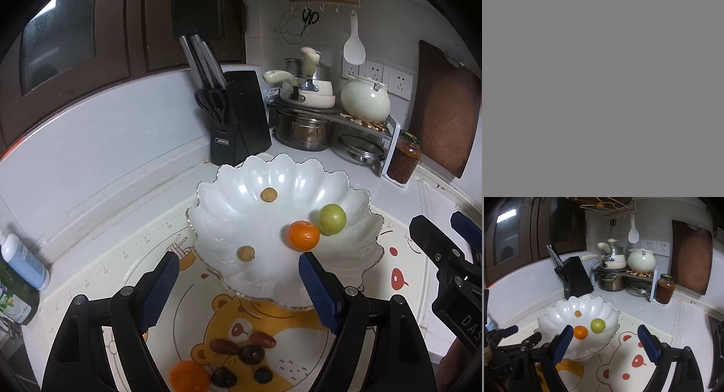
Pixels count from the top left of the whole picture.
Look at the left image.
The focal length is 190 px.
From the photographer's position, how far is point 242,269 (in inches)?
9.42

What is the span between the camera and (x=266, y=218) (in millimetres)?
314

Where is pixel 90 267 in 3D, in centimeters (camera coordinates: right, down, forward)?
(-27.1, 11.5, 24.4)

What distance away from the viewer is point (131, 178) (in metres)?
0.36

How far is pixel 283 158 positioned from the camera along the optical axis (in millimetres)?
346

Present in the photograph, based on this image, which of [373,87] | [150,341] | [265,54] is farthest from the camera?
[265,54]

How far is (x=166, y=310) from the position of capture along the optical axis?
0.20 metres

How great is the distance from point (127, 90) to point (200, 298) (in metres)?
0.39

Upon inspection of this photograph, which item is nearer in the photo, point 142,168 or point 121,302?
point 121,302

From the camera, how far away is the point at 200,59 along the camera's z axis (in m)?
0.26

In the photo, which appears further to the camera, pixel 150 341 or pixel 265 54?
pixel 265 54

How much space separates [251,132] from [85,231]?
446 millimetres

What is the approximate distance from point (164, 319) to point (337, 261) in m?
0.25

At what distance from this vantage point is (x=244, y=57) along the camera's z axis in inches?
19.46

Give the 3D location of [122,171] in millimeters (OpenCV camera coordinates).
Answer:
(-250, -72, 338)

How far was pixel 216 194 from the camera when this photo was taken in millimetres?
304

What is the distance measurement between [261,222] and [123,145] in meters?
0.31
